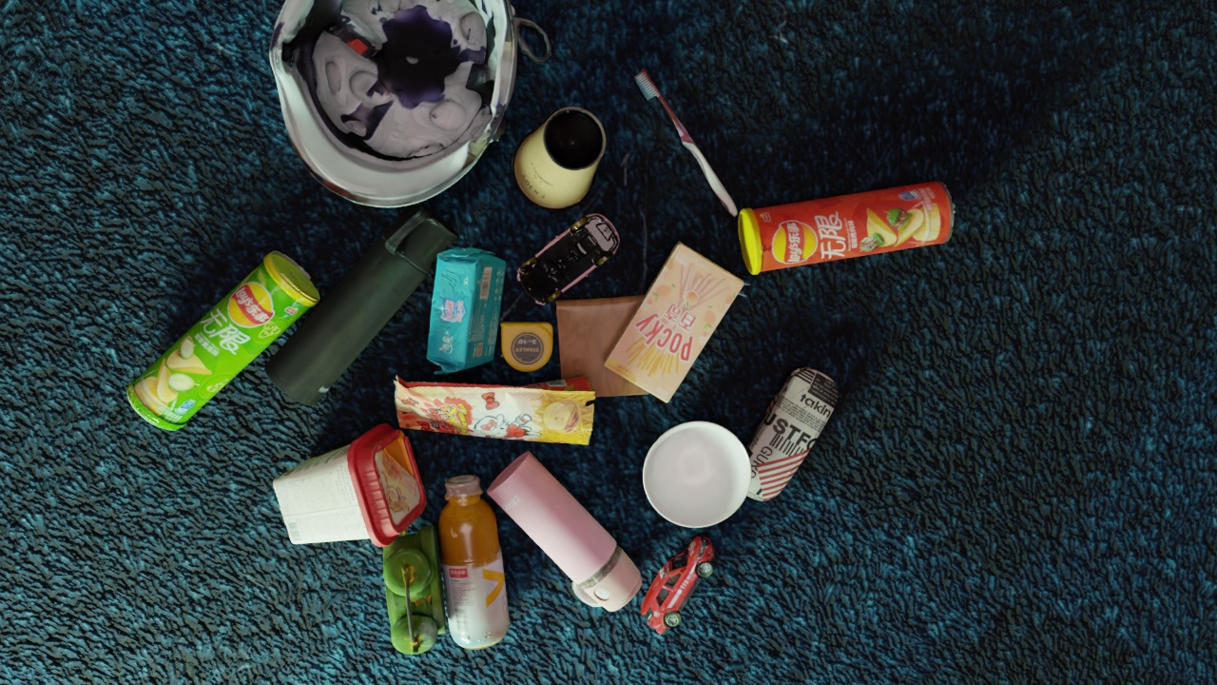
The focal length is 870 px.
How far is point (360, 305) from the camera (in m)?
0.886
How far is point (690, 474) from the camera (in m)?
0.940
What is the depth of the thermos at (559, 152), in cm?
88.8
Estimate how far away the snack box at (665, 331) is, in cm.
94.7
